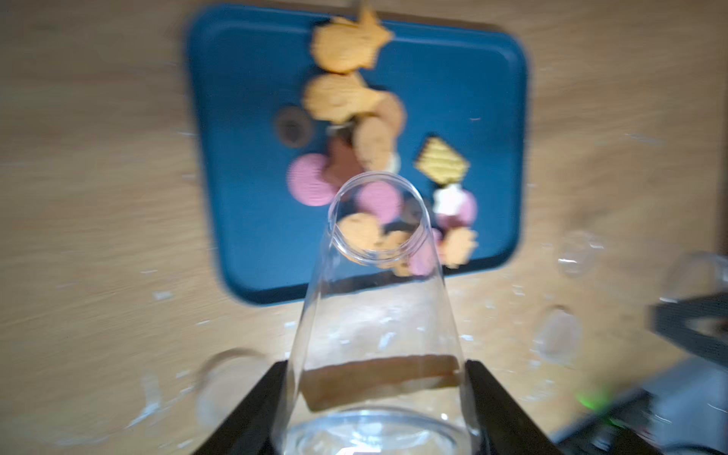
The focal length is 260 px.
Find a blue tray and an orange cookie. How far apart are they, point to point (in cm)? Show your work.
Blue tray: pixel (456, 73), depth: about 25.0 cm
Orange cookie: pixel (372, 141), depth: about 22.2 cm
Gap in the image plane: about 10.8 cm
Depth gap = 25.0 - 22.2 = 2.8 cm
Straight-line distance = sqrt(gap in the image plane^2 + depth gap^2) = sqrt(10.8^2 + 2.8^2) = 11.2 cm
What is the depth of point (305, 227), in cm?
23.2
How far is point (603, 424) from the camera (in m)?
0.39
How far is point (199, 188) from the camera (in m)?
0.21
